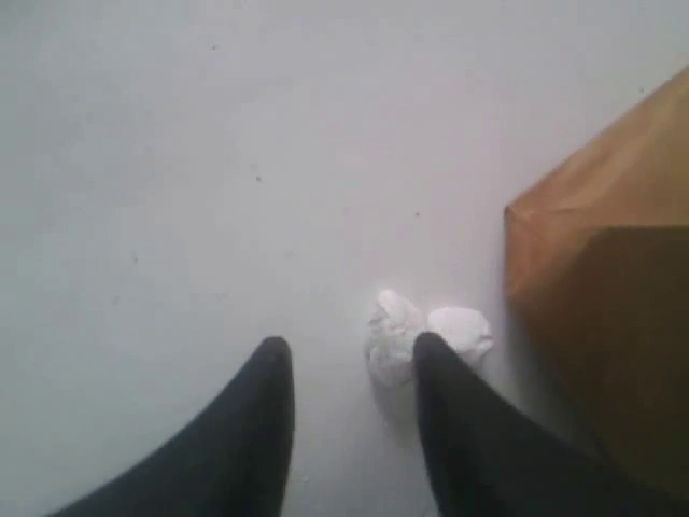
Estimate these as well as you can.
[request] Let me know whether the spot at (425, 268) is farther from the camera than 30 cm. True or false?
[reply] False
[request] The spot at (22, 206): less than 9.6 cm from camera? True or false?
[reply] False
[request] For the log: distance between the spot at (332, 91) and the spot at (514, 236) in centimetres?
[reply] 7.9 cm
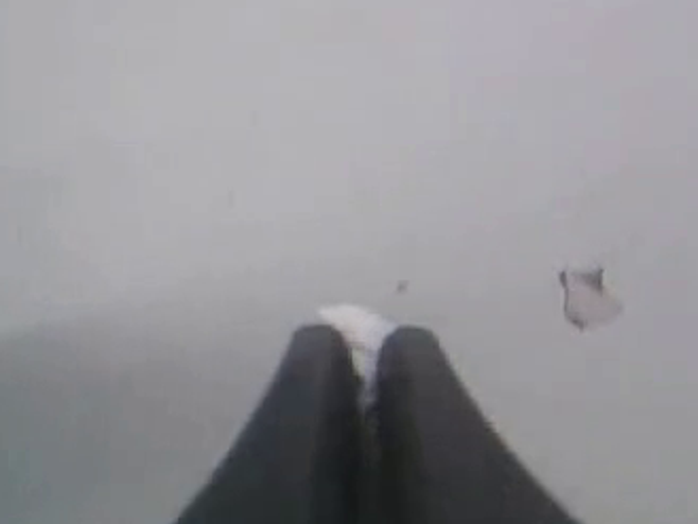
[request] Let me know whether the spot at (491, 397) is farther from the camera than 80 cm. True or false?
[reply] False
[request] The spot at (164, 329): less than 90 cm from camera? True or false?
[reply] True
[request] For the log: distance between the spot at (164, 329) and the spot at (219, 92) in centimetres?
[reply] 9.7 cm
